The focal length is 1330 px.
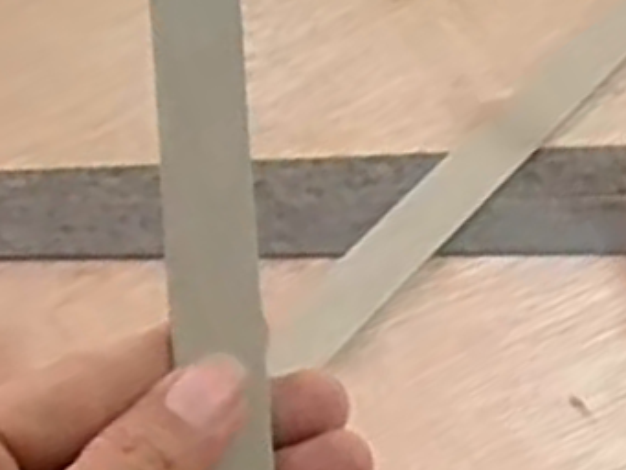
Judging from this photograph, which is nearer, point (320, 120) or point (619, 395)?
point (619, 395)

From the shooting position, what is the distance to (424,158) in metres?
0.431

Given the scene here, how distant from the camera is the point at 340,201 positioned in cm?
42.0

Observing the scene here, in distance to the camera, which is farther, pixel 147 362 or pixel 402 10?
pixel 402 10

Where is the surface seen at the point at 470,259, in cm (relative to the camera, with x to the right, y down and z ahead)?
(4.9, 0.8, 40.8)

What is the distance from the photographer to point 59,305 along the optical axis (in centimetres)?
39.9

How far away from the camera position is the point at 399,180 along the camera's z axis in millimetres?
426

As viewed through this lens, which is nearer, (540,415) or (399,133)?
(540,415)

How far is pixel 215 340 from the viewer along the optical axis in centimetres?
28.7

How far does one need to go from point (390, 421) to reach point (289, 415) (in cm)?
9.4

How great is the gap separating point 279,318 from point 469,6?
15.4 centimetres

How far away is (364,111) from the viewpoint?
1.465 feet

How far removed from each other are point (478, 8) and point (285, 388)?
234 mm

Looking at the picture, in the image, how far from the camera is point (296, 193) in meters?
0.421

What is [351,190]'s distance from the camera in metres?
0.422

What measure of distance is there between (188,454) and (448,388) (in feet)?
0.432

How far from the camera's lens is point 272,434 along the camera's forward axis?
0.286 meters

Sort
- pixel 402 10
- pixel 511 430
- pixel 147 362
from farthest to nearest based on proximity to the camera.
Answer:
pixel 402 10 > pixel 511 430 > pixel 147 362

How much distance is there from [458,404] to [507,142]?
0.100m

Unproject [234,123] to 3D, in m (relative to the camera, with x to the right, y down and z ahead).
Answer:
(-0.017, -0.025, 0.296)

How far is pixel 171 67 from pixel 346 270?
4.93 inches

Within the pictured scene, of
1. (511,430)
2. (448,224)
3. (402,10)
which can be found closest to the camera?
(511,430)

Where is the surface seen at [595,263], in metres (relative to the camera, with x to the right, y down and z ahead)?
(0.088, 0.009, 0.410)
